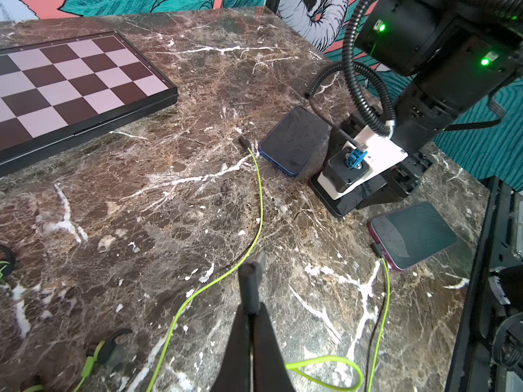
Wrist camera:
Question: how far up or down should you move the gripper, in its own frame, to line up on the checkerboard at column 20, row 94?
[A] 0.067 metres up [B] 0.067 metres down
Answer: A

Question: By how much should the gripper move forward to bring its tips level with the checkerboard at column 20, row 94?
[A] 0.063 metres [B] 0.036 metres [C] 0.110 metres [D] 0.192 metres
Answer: D

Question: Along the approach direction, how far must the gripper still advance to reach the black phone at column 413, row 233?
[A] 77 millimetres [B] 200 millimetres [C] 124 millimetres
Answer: B

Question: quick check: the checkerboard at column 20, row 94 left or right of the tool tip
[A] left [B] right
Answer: A

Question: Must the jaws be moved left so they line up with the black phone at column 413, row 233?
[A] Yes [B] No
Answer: B

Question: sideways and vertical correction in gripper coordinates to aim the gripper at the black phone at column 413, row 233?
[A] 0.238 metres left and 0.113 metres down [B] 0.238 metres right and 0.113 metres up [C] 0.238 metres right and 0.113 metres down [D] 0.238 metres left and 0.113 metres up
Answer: C

